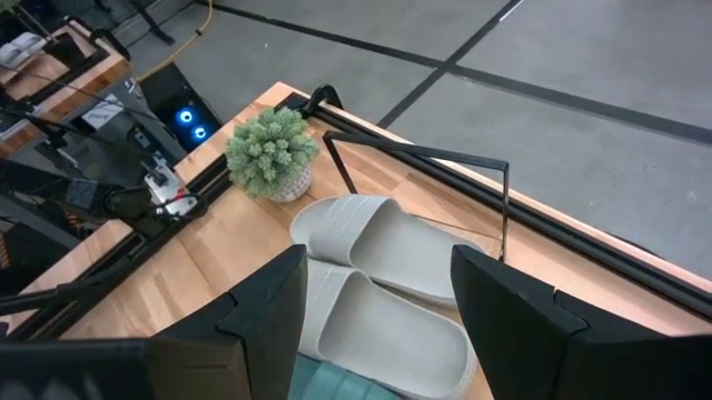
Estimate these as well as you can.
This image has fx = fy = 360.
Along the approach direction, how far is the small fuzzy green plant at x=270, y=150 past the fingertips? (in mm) 422 mm
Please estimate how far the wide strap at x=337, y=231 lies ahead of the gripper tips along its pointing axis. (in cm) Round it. 28 cm
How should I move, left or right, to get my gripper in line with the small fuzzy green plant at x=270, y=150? Left
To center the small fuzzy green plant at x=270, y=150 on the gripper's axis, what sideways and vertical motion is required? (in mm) 132 mm left and 65 mm down
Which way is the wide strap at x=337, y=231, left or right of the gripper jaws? Left
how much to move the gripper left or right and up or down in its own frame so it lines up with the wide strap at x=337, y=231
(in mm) 30 mm left and 127 mm down
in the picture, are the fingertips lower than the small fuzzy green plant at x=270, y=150 Yes
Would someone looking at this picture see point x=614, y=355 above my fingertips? No
